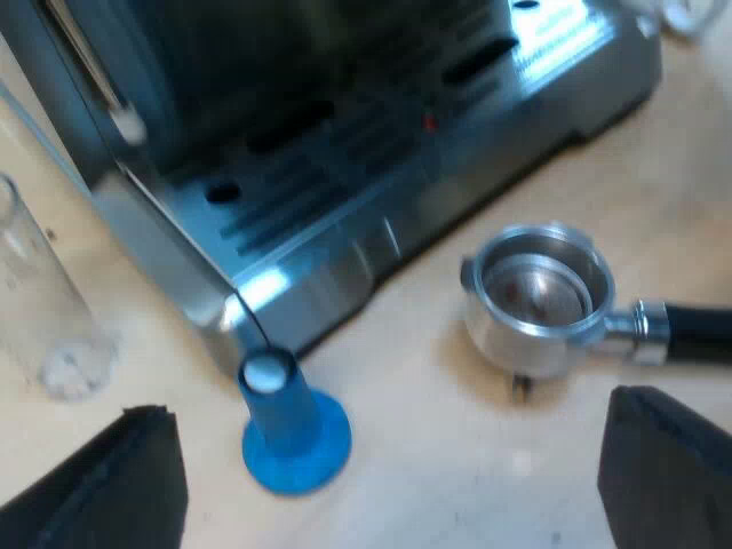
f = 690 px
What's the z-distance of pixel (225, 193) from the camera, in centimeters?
35.2 cm

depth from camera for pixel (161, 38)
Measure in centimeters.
34.8 cm

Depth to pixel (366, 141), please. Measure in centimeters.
36.7 cm

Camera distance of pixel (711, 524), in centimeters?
8.7 cm

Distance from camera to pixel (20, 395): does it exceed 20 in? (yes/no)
no

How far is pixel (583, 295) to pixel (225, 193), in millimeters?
181 mm

